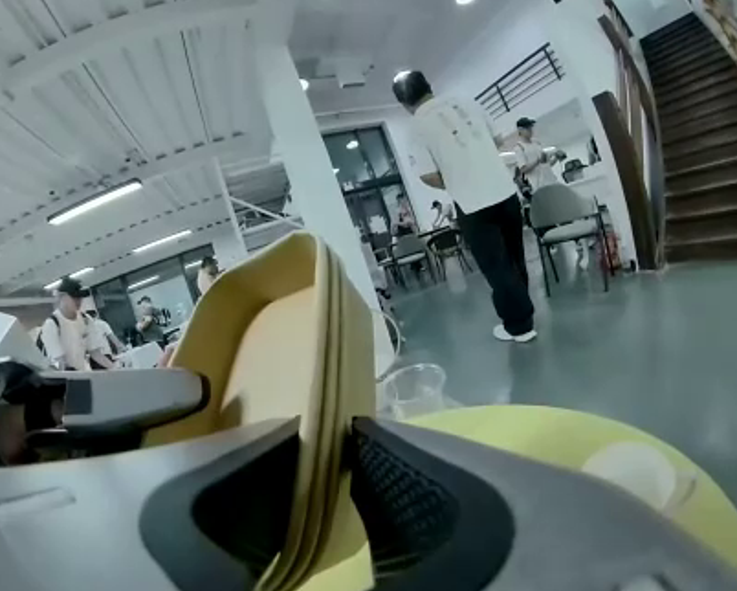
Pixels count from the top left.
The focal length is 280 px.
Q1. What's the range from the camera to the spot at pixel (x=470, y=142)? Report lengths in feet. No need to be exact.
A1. 4 ft

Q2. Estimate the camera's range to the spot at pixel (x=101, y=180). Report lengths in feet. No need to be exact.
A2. 7 ft

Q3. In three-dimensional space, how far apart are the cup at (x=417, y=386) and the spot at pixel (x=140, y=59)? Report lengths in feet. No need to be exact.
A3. 8 ft

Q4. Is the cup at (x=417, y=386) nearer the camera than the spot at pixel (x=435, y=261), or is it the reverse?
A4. The cup at (x=417, y=386)

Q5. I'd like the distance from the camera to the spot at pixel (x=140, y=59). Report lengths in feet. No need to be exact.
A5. 4 ft

